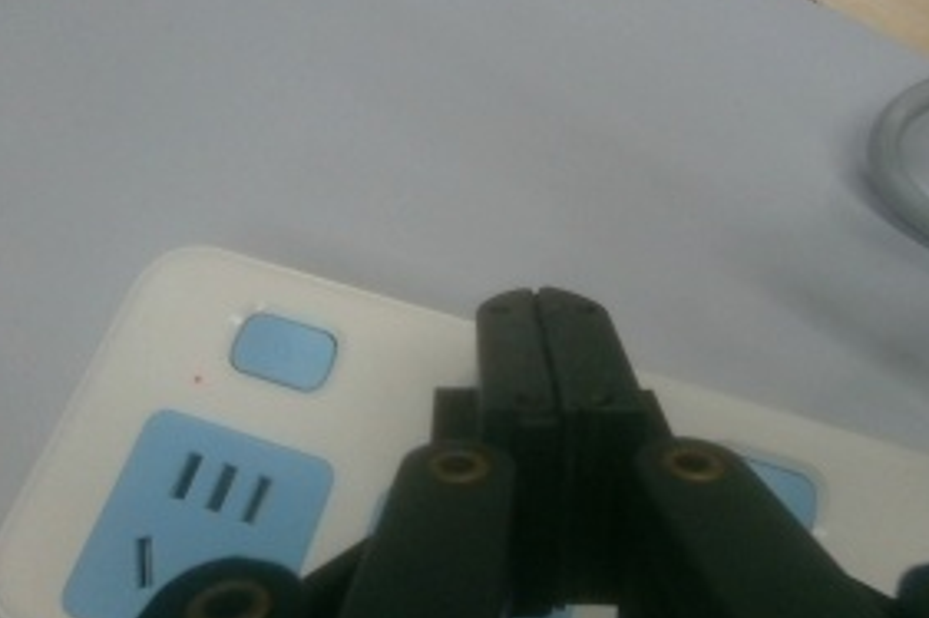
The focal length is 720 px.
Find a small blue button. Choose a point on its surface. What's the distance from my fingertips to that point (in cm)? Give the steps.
Where the fingertips would meet: pixel (528, 342), depth ≈ 11.2 cm
Small blue button: pixel (285, 351), depth ≈ 12.7 cm
Ahead = object depth - fingertip depth = 12.7 - 11.2 = 1.5 cm
Right of the fingertips ≈ -4.1 cm
Down from the fingertips ≈ 0.3 cm
Straight-line distance = sqrt(ahead^2 + right^2 + down^2) = sqrt(1.5^2 + (-4.1)^2 + 0.3^2) = 4.4 cm
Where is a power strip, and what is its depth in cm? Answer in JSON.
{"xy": [252, 411], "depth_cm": 12.2}
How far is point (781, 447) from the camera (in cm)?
12.1
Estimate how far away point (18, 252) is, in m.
0.166
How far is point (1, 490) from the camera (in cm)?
14.5
